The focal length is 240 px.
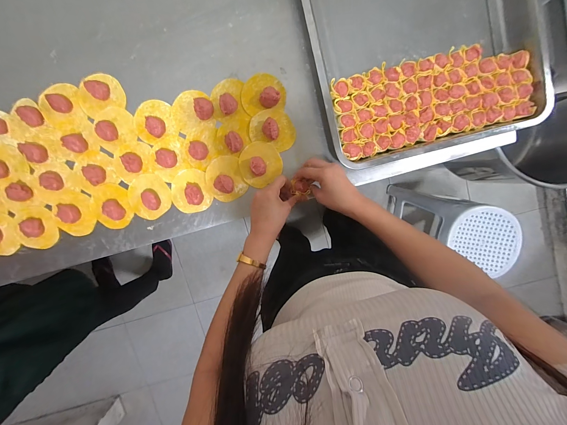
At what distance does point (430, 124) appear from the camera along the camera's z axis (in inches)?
17.48

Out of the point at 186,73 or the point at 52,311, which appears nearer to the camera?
the point at 186,73

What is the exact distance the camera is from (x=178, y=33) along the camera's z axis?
0.449 m

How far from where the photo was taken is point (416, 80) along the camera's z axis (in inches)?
17.20

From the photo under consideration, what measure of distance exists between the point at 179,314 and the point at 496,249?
1.475 m

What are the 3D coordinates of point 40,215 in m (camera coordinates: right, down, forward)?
(-0.472, 0.005, 0.474)

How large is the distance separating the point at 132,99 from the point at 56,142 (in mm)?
166

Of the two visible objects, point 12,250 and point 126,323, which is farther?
point 126,323

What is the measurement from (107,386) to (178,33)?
1683 mm

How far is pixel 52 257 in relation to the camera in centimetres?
48.7

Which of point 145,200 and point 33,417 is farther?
point 33,417

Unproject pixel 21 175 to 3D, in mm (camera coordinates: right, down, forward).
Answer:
(-493, -70, 460)

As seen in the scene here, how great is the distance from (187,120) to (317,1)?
32.6cm

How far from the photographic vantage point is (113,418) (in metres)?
1.287

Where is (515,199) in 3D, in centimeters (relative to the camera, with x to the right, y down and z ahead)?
(124.7, -6.9, 131.2)

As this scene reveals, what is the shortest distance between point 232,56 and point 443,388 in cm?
54.2

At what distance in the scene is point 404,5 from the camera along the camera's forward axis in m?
0.458

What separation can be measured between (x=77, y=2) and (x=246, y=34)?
30.3cm

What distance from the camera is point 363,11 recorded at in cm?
45.9

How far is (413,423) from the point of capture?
0.485 feet

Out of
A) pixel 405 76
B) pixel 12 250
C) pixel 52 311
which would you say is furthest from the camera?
pixel 52 311

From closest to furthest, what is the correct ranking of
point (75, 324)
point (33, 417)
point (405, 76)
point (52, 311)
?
point (405, 76)
point (52, 311)
point (75, 324)
point (33, 417)

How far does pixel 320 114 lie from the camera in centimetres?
47.3
